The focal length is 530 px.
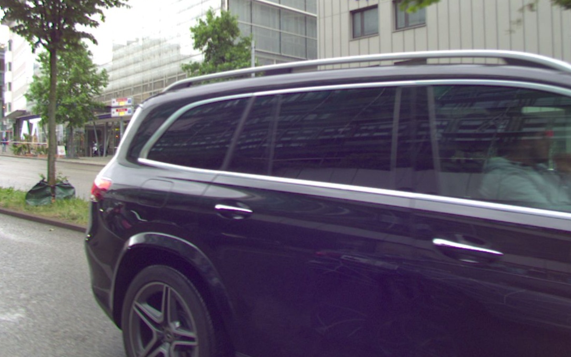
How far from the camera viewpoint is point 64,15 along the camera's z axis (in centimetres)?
965

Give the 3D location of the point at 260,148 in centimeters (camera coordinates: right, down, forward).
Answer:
(-13, -15, 272)

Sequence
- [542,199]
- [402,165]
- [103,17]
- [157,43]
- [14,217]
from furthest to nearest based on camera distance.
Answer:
[157,43], [103,17], [14,217], [542,199], [402,165]

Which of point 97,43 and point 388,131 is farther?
point 97,43

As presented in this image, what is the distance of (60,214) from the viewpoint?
8740 mm

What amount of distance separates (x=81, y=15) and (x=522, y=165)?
9.01 meters

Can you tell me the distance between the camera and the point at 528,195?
2730 millimetres

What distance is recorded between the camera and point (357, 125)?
2.28 meters

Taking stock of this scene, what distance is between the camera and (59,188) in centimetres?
994

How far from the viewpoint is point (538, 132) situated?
1.82 m

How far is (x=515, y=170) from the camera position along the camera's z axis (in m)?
2.81

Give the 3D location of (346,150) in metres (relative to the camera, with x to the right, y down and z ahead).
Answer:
(0.26, -0.12, 2.29)

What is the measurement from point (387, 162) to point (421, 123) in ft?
0.84

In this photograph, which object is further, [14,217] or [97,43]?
[97,43]

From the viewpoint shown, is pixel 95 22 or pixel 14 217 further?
pixel 95 22

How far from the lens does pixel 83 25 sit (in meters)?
10.0

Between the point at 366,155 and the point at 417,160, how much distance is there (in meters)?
0.30

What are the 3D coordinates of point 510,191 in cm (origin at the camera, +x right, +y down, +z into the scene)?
(110, 6, 266)

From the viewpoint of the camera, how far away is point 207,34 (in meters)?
23.5

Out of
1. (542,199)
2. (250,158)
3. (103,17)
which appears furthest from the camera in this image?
(103,17)

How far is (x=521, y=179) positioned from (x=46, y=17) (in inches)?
381

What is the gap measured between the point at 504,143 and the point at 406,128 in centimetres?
107

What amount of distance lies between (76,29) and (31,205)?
3402 mm
